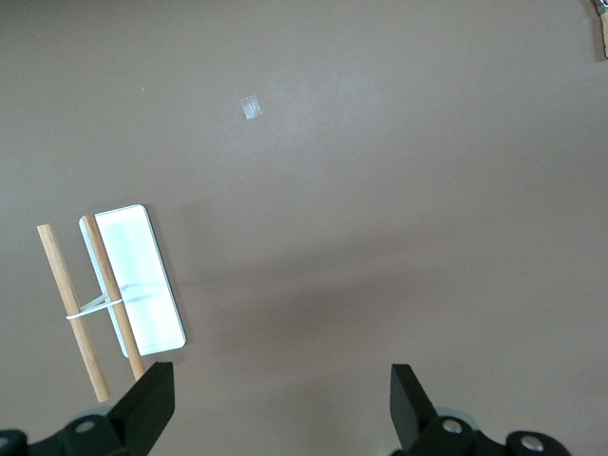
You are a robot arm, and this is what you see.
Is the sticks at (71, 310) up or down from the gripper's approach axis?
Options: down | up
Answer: down
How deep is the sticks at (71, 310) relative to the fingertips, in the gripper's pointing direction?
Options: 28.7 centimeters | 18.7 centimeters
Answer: 28.7 centimeters
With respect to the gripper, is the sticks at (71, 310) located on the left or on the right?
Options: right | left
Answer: left
